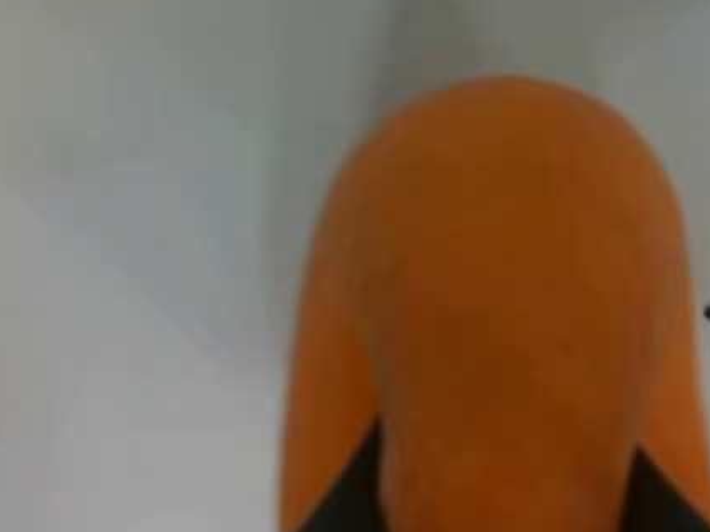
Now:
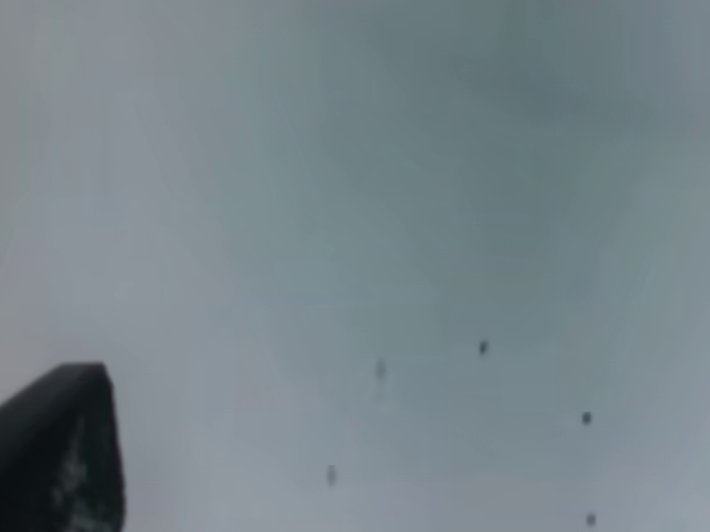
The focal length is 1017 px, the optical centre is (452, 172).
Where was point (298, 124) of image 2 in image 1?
out of view
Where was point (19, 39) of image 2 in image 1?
out of view
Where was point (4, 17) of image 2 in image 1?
out of view
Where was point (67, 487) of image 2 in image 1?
on the gripper
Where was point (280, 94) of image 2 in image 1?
out of view
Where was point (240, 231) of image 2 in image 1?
out of view
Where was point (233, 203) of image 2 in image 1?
out of view
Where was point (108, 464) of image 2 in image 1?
on the gripper
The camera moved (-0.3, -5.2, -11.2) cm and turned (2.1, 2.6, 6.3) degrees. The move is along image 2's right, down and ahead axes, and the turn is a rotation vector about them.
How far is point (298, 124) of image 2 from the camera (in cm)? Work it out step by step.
Same point in image 1: out of view, so can't triangulate
Depth by eye ~ 29.0 cm
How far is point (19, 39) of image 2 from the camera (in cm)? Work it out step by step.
Same point in image 1: out of view, so can't triangulate
Depth by eye ~ 28.8 cm
